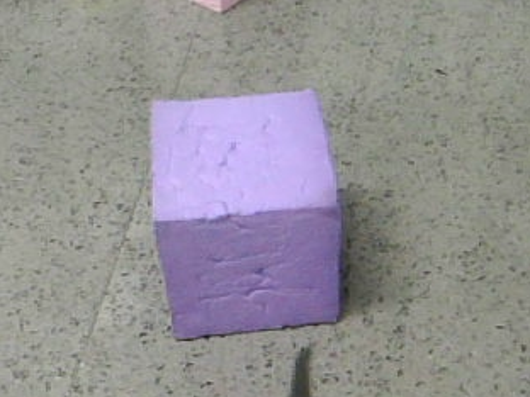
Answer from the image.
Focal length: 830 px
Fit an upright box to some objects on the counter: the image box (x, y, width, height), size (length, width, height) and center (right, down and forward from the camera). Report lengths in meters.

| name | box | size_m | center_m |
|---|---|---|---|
| purple cube | [151, 90, 192, 249] | [0.058, 0.057, 0.060] | [-0.006, 0.008, 0.292] |

